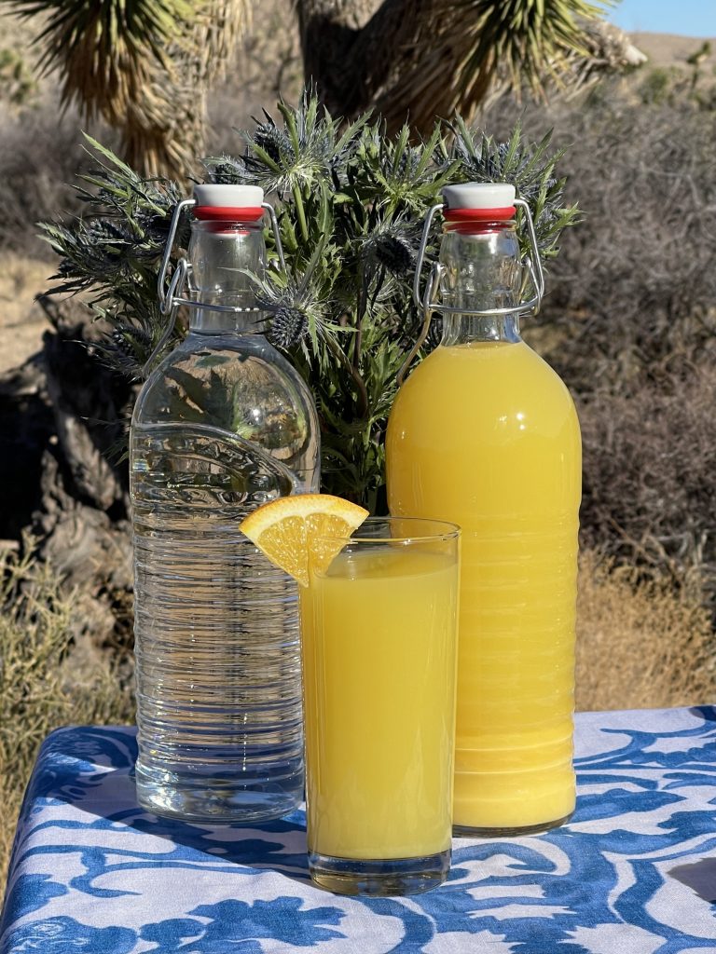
Input: Find the depth of the bottle filled with orange juice. I need it in millimeters. No need to be exact.
Output: 838 mm.
Input: i need the depth for the swing-top bottle lid at <228, 201>
I need it in millimeters. No need to be exact.
Output: 841 mm.
Input: Measure how far the swing-top bottle lid at <228, 201> and the bottle filled with orange juice at <502, 508> are from each other. I need it in millimeters. No need to be exact.
Output: 190 mm.
Input: how far apart the tall glass at <382, 709> and the surface at <480, 549>
I need it in millimeters. No need to be exact.
Output: 99 mm.
Input: What's the depth of the tall glass at <382, 709> in this frame in millimeters? No need to be exact.
Output: 787 mm.
Input: From the bouquet of thistle at <324, 256>, how far is the orange slice at <303, 530> in millimeters? No need to be exact.
Output: 172 mm.
